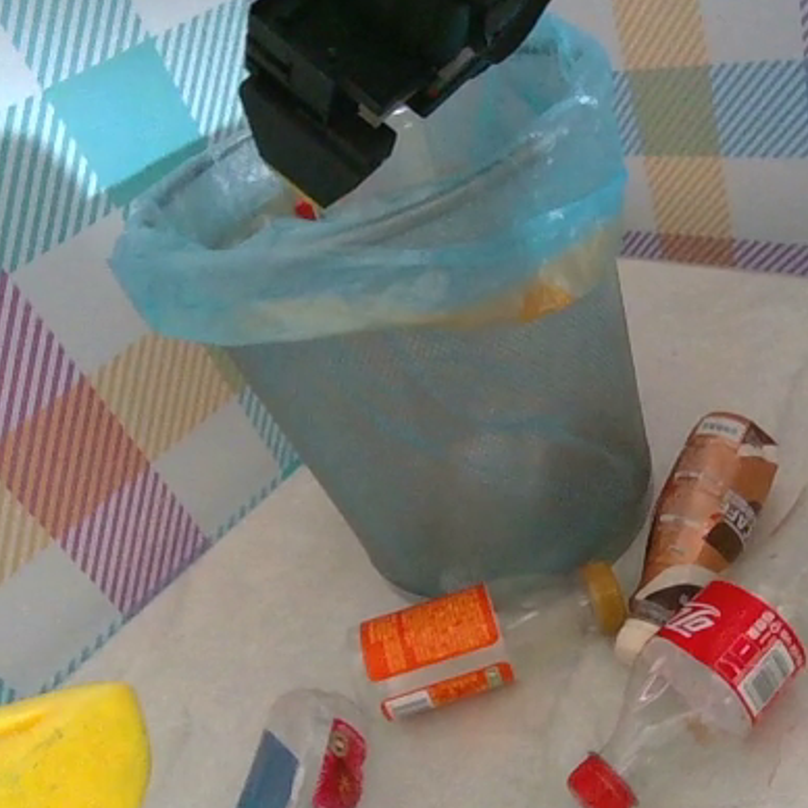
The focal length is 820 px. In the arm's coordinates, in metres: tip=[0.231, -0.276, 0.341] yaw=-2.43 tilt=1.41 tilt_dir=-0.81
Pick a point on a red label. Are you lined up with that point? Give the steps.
Red label: pixel (727, 627)
Spot straight below the gripper: below the image
Error right in the image ≈ 0.040 m
Error up in the image ≈ 0.209 m
Image right, in the arm's axes = (cos(yaw), sin(yaw)) = (cos(-2.43), sin(-2.43)) = (-0.757, -0.653)
Image up, in the arm's axes = (-sin(yaw), cos(yaw)) = (0.653, -0.757)
Move = error right × image right + error up × image up = 0.040 × (-0.757, -0.653) + 0.209 × (0.653, -0.757) = (0.106, -0.184) m
Goal = tip + move = (0.231, -0.276) + (0.106, -0.184) = (0.337, -0.460) m
Distance to move = √(0.106² + (-0.184)²) = 0.212 m
Lined up (within 0.02 m)? 0.212 ≥ 0.02, so no
